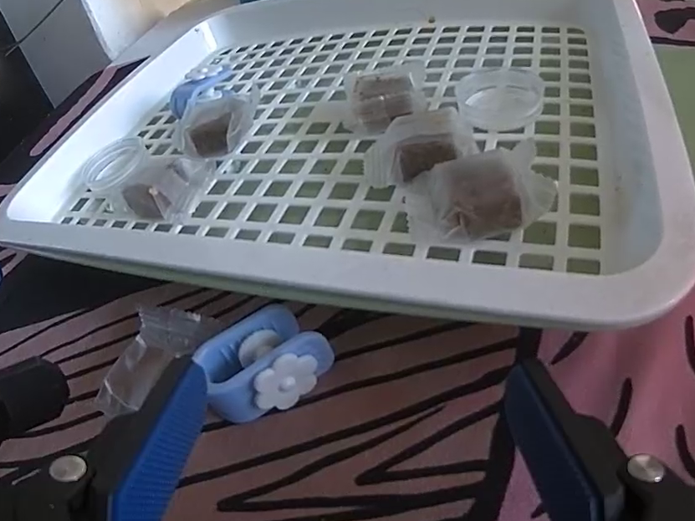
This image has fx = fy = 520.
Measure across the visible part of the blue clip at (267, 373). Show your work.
Actual size ≈ 3.1 cm
Opposite edges: (239, 322), (287, 407)
Apparent size = sqrt((287 - 239)^2 + (407 - 322)^2) = 98 px
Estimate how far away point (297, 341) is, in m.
0.15
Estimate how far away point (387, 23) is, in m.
0.33
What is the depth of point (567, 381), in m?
0.14
